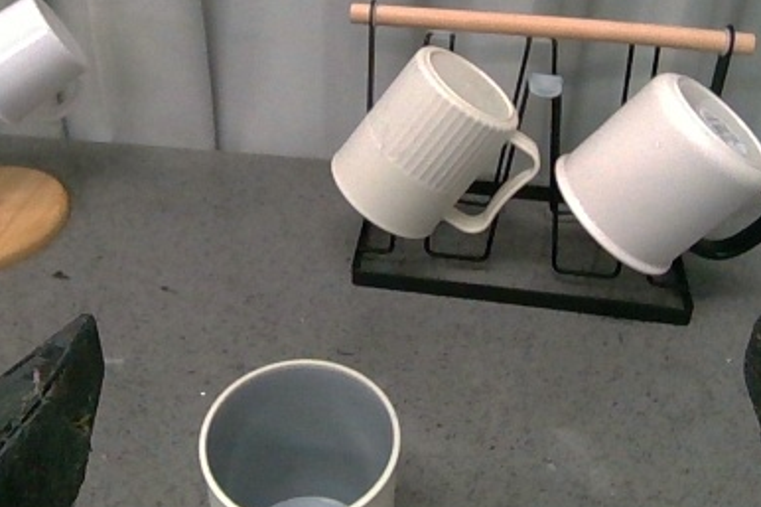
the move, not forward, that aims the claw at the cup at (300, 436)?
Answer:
Left 3.0 cm and down 23.5 cm.
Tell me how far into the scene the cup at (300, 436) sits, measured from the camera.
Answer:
About 37.8 cm.
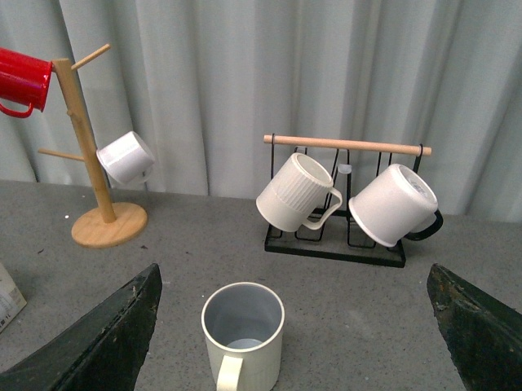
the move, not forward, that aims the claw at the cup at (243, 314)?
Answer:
Left 3.0 cm and down 23.6 cm.
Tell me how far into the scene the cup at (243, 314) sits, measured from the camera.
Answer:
About 37.9 cm.
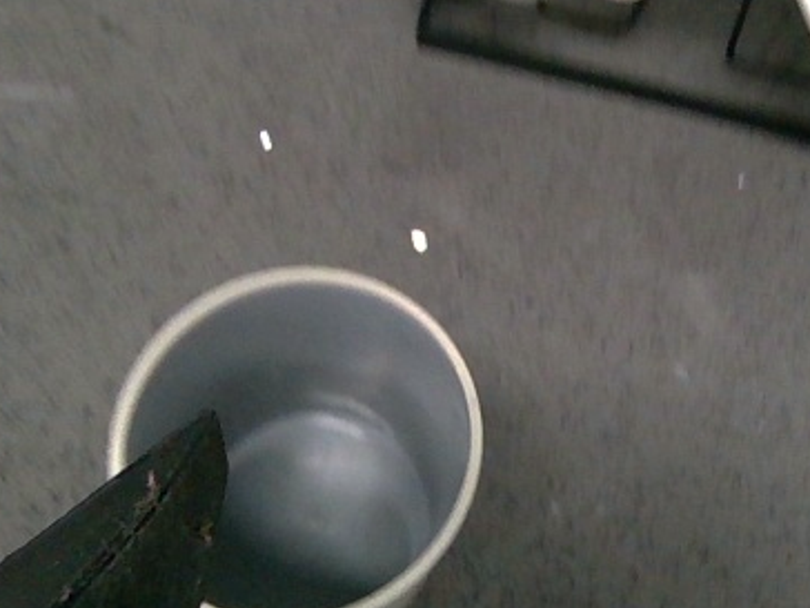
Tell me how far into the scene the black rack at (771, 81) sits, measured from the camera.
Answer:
About 40.3 cm.
